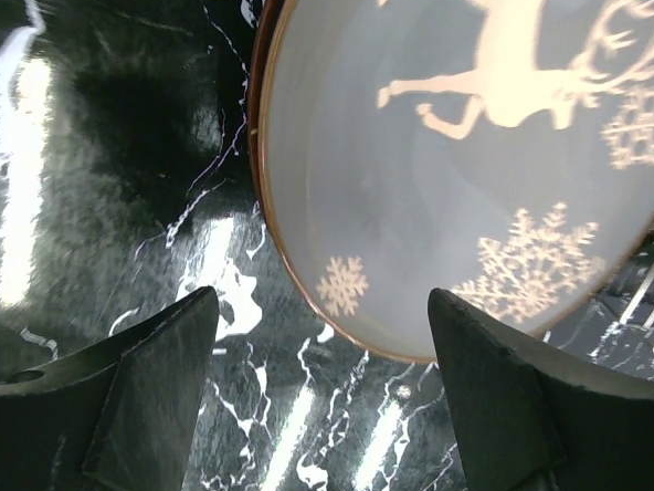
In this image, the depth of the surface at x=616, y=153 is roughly 8.0 in.
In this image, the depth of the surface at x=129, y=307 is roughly 6.9 in.
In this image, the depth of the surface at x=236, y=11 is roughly 5.6 in.
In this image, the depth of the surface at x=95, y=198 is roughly 6.0 in.
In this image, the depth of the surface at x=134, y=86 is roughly 5.6 in.
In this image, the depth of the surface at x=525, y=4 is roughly 6.2 in.
